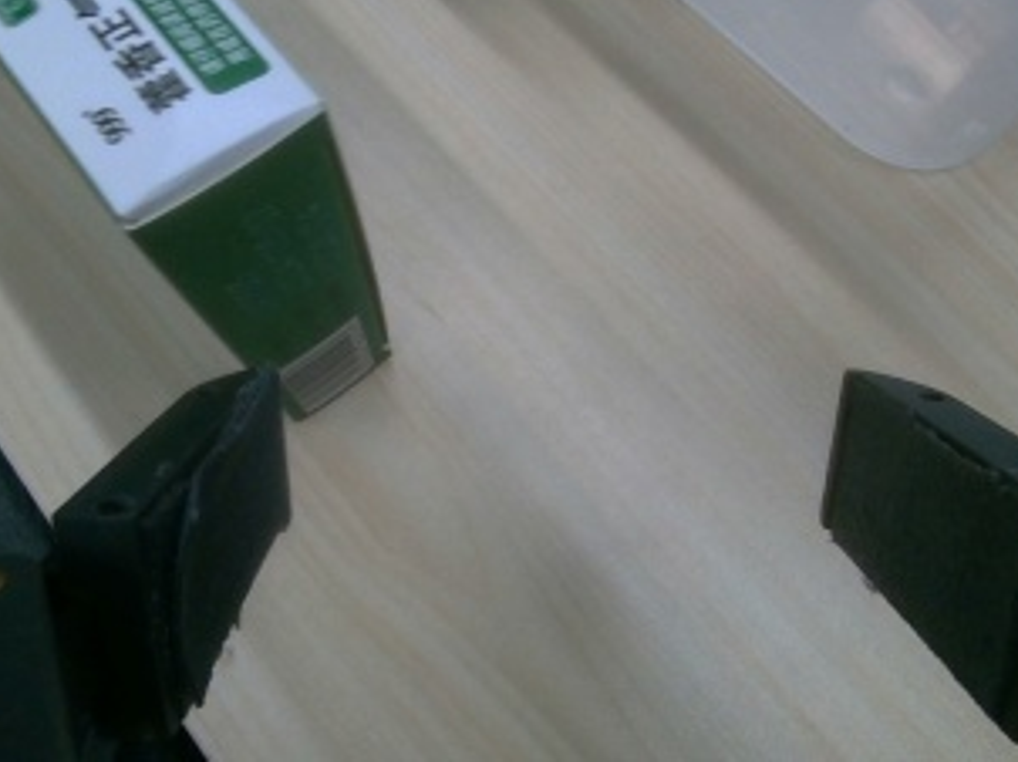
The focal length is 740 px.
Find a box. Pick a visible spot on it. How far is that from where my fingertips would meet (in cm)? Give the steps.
Where the fingertips would meet: pixel (545, 399), depth ≈ 11.2 cm
Box: pixel (183, 112), depth ≈ 8.4 cm
Forward = object depth - fingertip depth = 8.4 - 11.2 = -2.8 cm
Right of the fingertips ≈ -4.4 cm
Down from the fingertips ≈ -3.5 cm
Distance = √(forward² + right² + down²) = √((-2.8)² + (-4.4)² + (-3.5)²) = 6.3 cm
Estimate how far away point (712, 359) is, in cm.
18.1
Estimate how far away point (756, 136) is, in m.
0.206
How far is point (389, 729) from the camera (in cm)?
14.7
